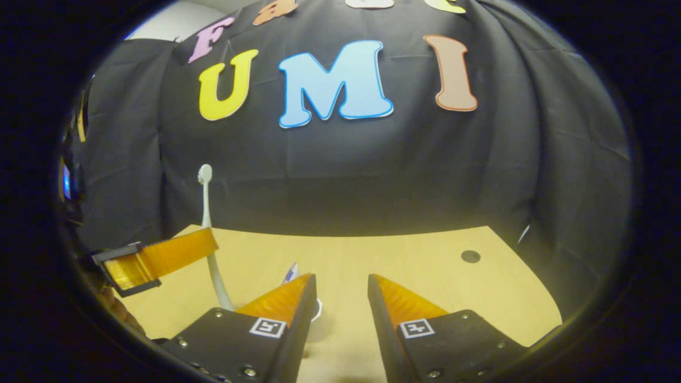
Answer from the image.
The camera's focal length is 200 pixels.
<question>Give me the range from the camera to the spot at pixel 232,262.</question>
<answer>The depth is 0.420 m.</answer>
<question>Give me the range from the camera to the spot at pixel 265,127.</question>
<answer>The depth is 0.562 m.</answer>
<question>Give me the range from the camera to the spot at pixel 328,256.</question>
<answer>The depth is 0.453 m.</answer>
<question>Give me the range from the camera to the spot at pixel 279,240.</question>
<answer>The depth is 0.528 m.</answer>
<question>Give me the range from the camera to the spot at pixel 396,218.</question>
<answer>The depth is 0.563 m.</answer>
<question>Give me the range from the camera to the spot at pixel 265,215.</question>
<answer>The depth is 0.650 m.</answer>
